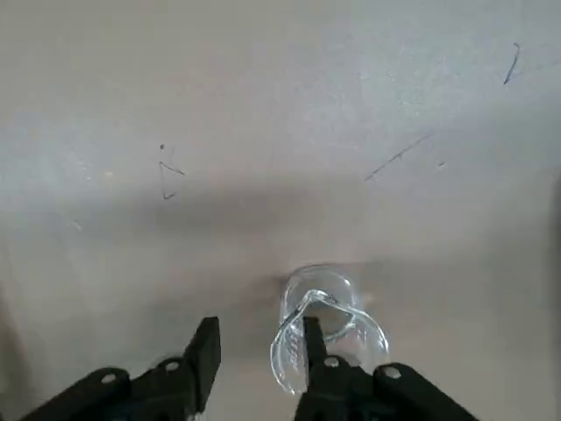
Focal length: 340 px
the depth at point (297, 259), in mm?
approximately 200mm
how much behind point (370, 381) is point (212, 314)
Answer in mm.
approximately 103mm
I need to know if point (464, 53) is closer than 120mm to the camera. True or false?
false
